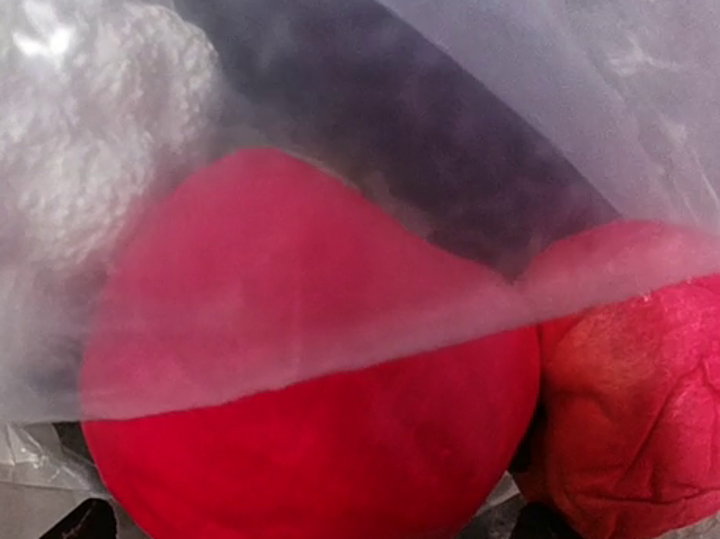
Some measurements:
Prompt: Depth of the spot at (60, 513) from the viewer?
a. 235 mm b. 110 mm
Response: b.

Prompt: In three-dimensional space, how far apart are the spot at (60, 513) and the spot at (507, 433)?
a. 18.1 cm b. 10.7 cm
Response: b.

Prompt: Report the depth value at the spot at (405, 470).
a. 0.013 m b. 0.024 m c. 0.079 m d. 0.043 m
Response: c.

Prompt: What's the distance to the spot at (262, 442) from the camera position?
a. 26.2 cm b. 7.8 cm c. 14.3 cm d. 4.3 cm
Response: b.

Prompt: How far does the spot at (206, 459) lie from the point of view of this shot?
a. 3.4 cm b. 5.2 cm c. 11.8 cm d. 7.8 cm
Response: d.

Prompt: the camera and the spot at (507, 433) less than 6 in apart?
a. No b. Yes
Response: b.

